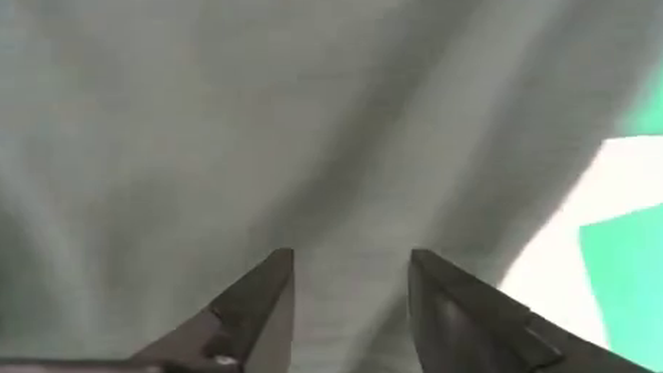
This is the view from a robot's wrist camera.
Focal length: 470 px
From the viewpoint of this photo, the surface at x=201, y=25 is 7.8 in away.
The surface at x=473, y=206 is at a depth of 8.6 in.
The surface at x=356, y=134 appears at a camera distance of 8.3 in.
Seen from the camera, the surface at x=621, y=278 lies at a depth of 8.9 in.
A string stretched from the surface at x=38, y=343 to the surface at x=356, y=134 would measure 6.9 in.
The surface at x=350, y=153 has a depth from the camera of 8.3 in.
